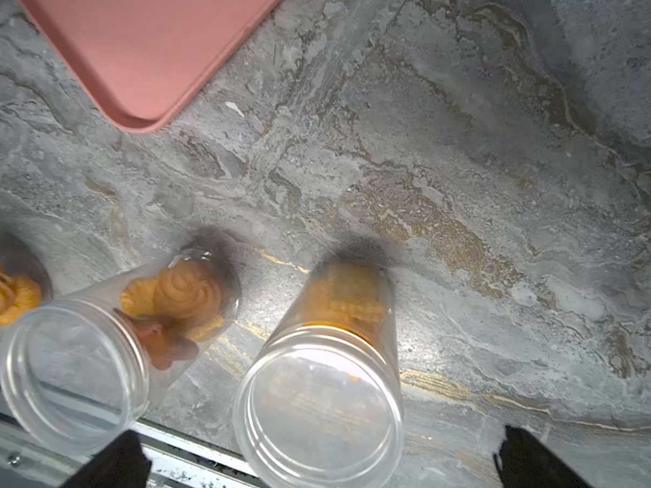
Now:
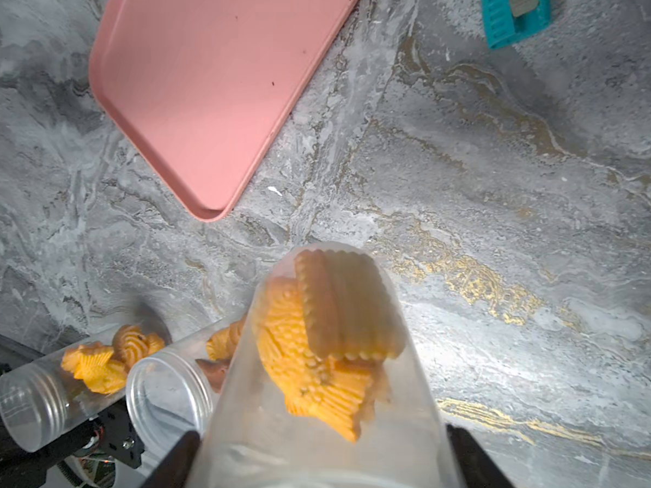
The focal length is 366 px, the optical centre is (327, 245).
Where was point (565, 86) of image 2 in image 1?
[589, 57]
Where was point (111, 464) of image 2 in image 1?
out of view
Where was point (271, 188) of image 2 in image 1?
[230, 104]
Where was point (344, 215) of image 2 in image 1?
[323, 155]
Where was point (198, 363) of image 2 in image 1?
[124, 319]
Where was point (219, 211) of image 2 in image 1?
[149, 122]
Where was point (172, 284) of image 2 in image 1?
[61, 212]
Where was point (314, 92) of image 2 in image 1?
out of view
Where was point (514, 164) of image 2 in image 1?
[524, 130]
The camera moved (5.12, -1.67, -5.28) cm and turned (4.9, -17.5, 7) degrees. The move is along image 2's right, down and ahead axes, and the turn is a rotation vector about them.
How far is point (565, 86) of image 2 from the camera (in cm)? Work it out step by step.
In image 1: (589, 57)
Lens distortion: small, but non-square pixels can throw off triangulation
Depth by eye ≈ 21.3 cm
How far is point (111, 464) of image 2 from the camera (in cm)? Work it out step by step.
In image 1: out of view, so can't triangulate
Depth by eye ≈ 46.2 cm
